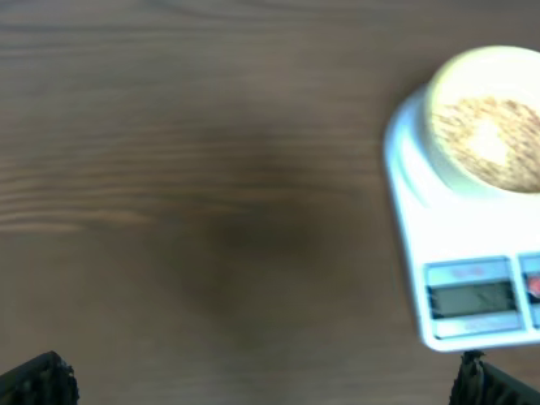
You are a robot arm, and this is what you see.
Aligning the TCP with the display near (480, 298) requires a shift to the right.
Relative to the camera, the display near (480, 298) sits at a depth of 12 inches.
The scale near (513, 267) lies ahead of the gripper tips, along the gripper axis, by 8 inches.
